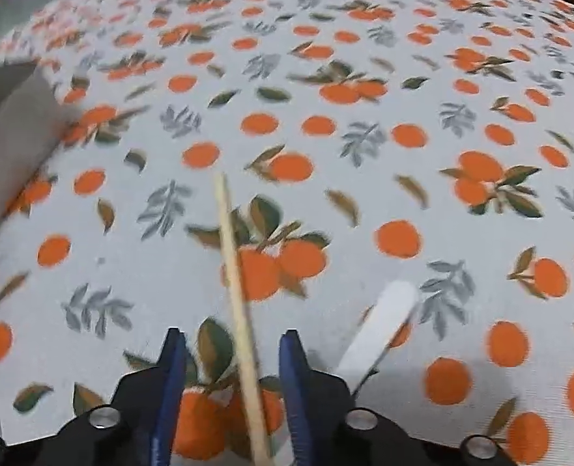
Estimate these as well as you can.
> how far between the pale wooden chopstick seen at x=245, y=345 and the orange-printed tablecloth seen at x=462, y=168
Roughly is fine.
~15 centimeters
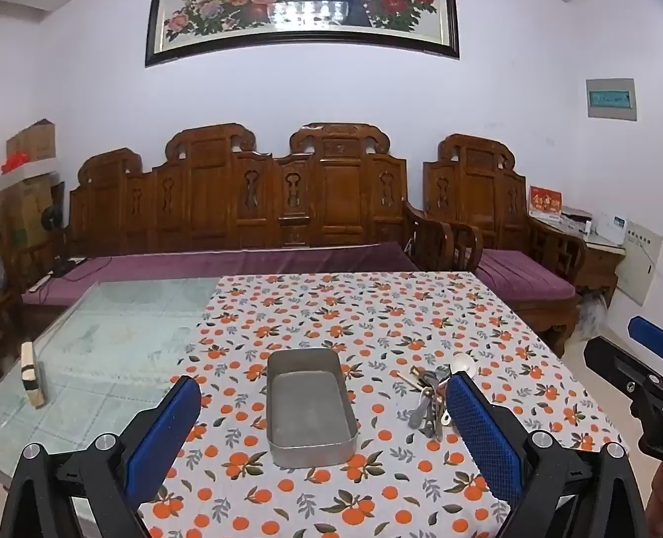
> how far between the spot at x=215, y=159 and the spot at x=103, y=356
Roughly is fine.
~123 centimeters
